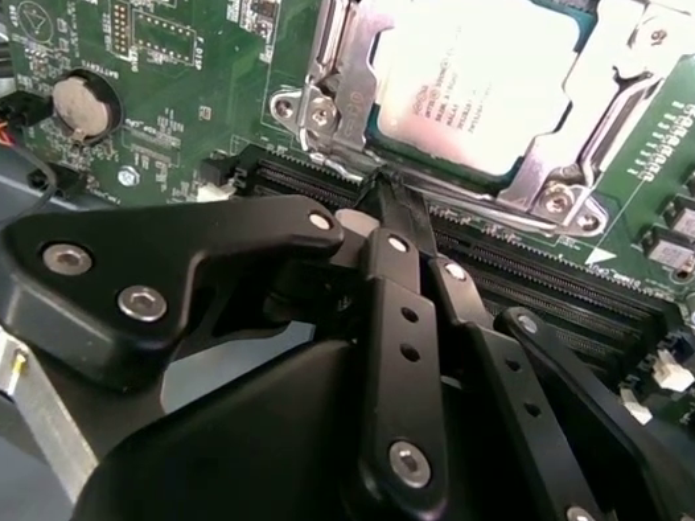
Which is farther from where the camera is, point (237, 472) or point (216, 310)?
point (216, 310)

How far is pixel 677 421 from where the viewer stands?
0.615 feet

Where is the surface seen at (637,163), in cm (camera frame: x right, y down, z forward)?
(7.8, -2.6, 13.7)

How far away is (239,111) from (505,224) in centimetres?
8.9

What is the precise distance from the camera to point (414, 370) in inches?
3.22

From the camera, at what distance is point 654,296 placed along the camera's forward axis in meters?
0.16

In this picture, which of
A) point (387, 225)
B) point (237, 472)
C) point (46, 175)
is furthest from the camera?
point (46, 175)

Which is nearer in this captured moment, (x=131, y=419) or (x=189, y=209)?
(x=131, y=419)

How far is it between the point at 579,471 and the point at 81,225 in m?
0.08

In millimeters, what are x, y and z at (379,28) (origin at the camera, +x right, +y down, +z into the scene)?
(8, -58, 128)

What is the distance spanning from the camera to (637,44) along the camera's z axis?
11.6cm

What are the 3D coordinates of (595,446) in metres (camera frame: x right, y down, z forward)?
(0.047, 0.035, 0.099)

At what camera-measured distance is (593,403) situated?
0.10 meters

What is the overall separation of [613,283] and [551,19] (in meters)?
0.08

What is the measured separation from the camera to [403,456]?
66 millimetres

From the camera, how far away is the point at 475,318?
4.53 inches

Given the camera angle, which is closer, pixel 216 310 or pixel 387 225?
pixel 216 310

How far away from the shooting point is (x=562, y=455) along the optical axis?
0.259 feet

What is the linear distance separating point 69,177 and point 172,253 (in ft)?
0.45

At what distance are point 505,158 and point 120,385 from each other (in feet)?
0.36

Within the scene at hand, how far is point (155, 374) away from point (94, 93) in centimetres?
12.6

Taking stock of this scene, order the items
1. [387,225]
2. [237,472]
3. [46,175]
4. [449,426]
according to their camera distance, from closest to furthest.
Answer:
1. [237,472]
2. [449,426]
3. [387,225]
4. [46,175]

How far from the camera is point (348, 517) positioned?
64 millimetres
